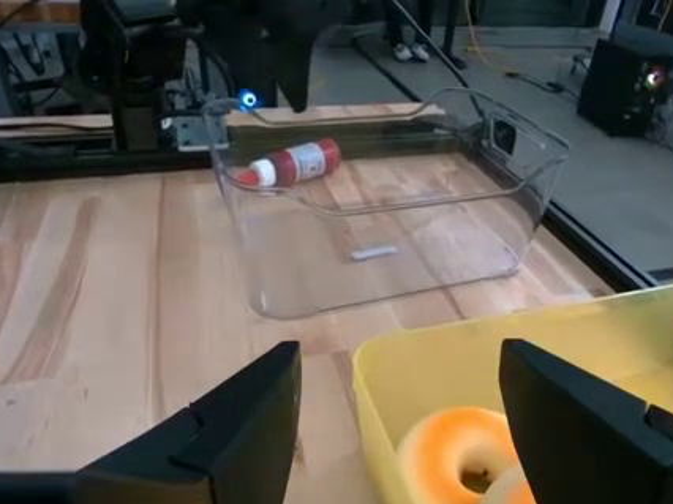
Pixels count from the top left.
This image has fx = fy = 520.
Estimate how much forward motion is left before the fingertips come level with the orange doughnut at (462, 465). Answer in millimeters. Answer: 106 millimeters.
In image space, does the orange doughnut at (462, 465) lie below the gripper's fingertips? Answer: Yes.
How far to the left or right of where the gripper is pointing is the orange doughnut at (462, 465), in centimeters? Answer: 3.6 centimeters right.
